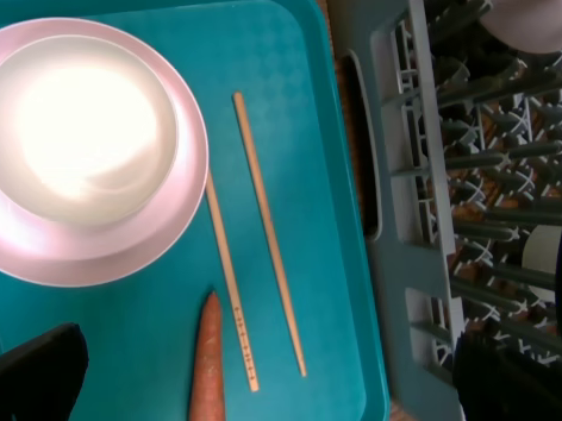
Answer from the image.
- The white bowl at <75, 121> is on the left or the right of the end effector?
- left
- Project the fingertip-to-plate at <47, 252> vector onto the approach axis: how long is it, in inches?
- 6.5in
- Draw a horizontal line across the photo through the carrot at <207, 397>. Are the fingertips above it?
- yes
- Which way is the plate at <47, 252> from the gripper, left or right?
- left
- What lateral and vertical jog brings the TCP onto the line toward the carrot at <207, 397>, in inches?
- 1.9in to the left; 7.2in down
